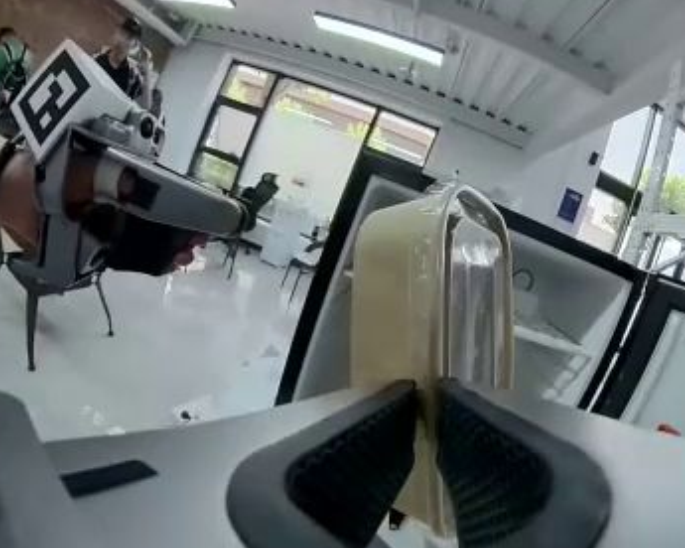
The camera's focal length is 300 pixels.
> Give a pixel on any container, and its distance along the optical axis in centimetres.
(423, 296), 10.9 cm
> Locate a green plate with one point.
This photo doesn't show any green plate.
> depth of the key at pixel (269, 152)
This image doesn't seem to have a key in it.
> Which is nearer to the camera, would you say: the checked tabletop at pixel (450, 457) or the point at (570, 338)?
I can't find the checked tabletop in this picture.
